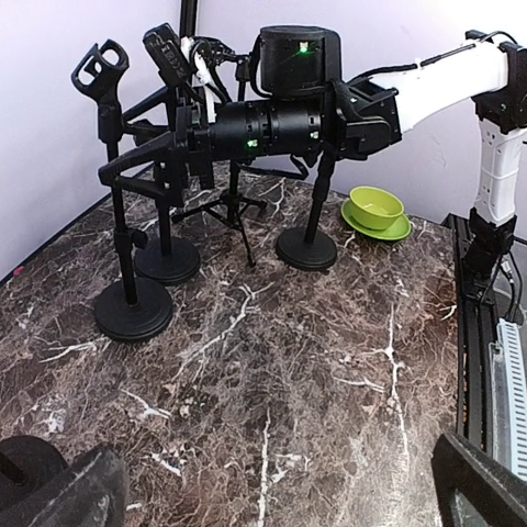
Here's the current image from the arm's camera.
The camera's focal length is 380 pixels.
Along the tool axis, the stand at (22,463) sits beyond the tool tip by 12 centimeters.
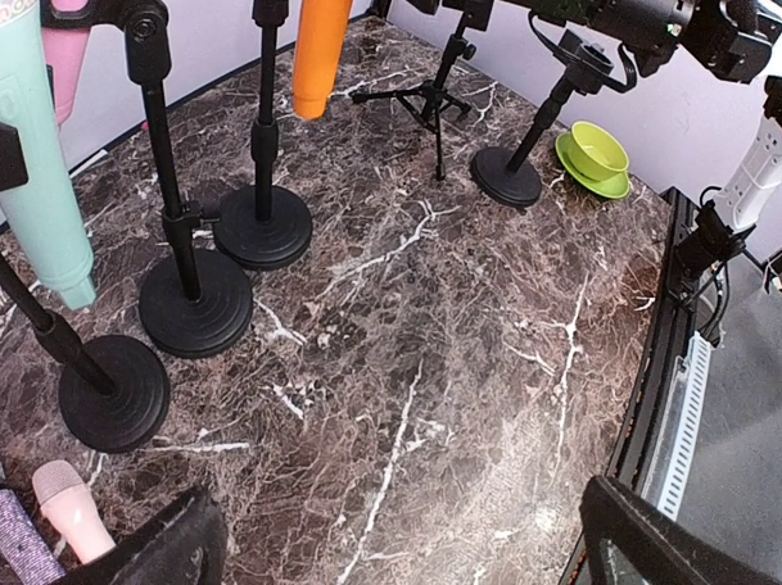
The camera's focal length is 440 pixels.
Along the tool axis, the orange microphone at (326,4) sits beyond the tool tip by 22 centimeters.
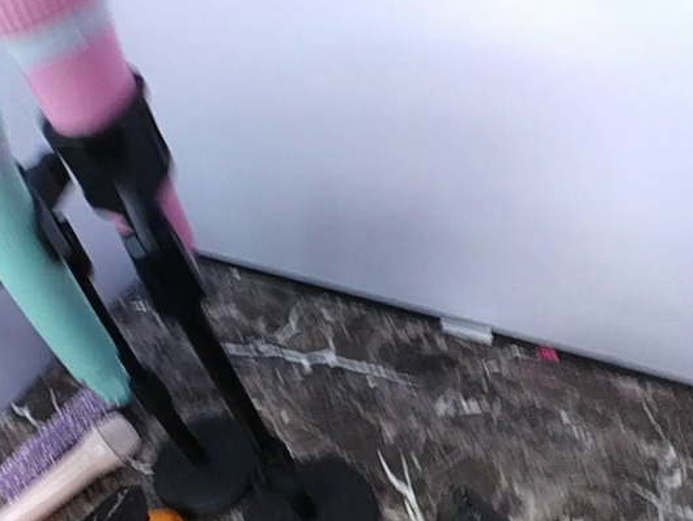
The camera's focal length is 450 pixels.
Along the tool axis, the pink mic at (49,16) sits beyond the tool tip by 6 centimeters.
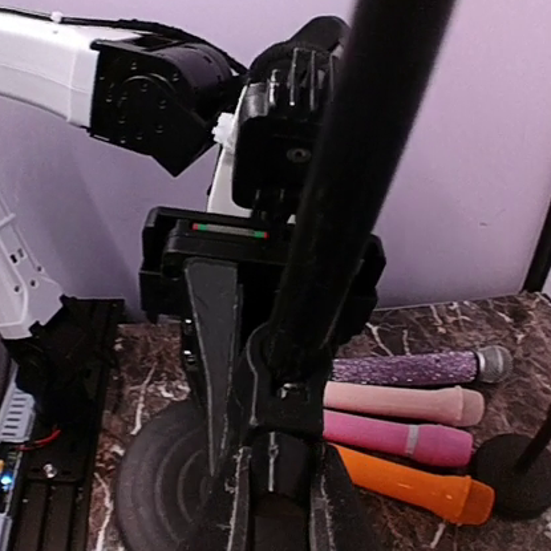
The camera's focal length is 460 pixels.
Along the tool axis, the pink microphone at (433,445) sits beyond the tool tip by 22 centimeters.
